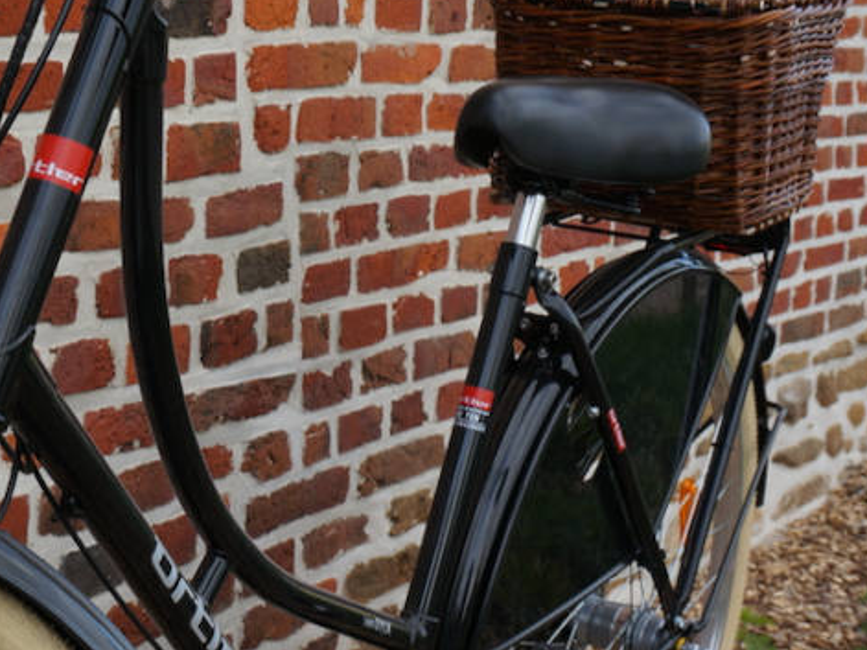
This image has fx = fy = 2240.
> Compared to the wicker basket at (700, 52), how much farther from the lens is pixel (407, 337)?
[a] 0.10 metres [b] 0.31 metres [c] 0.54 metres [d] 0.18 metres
[c]
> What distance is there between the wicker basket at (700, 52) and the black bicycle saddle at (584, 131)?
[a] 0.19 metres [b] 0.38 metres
[a]
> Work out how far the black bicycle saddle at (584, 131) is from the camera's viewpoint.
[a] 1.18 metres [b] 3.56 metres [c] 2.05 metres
[c]
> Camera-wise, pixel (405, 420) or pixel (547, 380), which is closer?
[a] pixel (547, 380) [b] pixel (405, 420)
[a]
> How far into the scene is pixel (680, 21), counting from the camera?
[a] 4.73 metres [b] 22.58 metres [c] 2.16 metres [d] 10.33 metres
[c]
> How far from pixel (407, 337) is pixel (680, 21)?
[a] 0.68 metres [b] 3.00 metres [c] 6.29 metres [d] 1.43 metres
[a]
